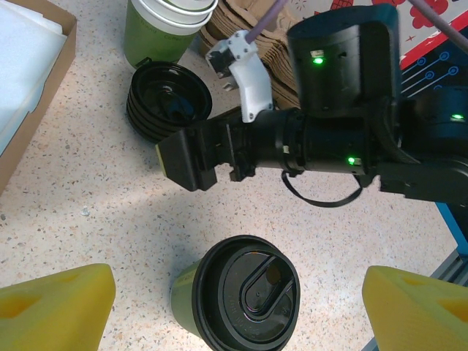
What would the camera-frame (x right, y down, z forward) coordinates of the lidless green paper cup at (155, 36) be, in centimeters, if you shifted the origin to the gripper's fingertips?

(-8.3, -17.9, 20.2)

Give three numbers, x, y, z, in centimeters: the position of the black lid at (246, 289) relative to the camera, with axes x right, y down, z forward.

(0.8, 8.0, 19.9)

